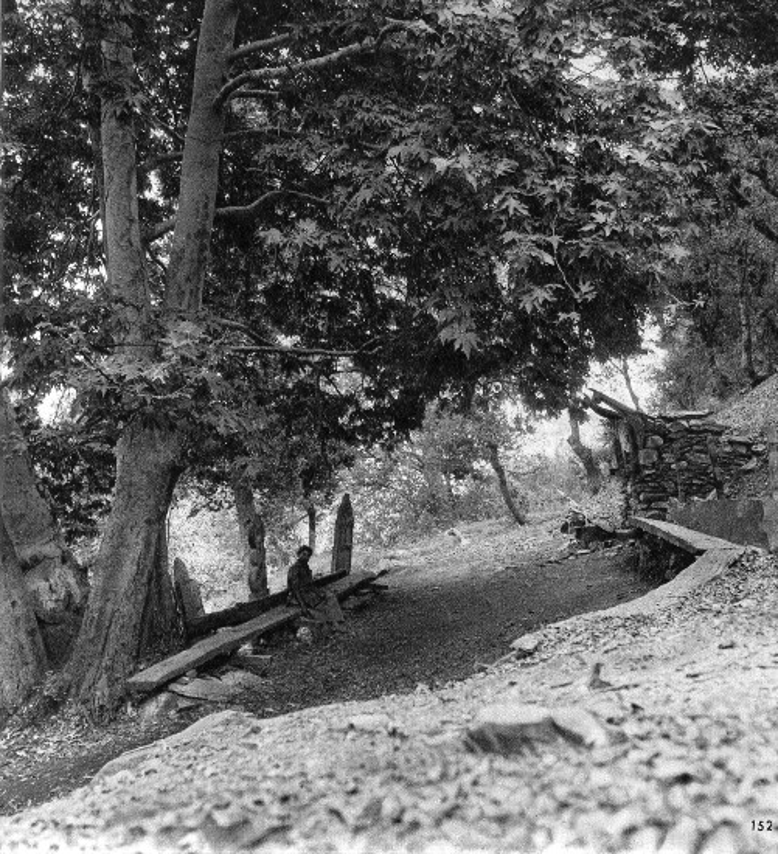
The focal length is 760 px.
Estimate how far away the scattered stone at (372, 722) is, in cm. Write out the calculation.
Opposite edges: (348, 723), (391, 723)
Real span ≈ 20.8 cm
Apparent span = 391 - 348 = 43 px
Depth = focal length · real span / apparent span = 760 · 20.8 / 43 = 367.6 cm
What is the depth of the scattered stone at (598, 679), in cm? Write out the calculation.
Opposite edges: (599, 661), (599, 690)
Real span ≈ 14.9 cm
Apparent span = 690 - 661 = 29 px
Depth = focal length · real span / apparent span = 760 · 14.9 / 29 = 390.5 cm
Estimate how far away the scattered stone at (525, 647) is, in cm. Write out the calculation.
Opposite edges: (511, 645), (540, 645)
Real span ≈ 24.8 cm
Apparent span = 540 - 511 = 29 px
Depth = focal length · real span / apparent span = 760 · 24.8 / 29 = 649.9 cm
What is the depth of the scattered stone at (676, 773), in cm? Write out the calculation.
Opposite edges: (653, 775), (693, 770)
Real span ≈ 13.3 cm
Apparent span = √((693 - 653)² + (775 - 770)²) = 40 px
Depth = focal length · real span / apparent span = 760 · 13.3 / 40 = 252.7 cm
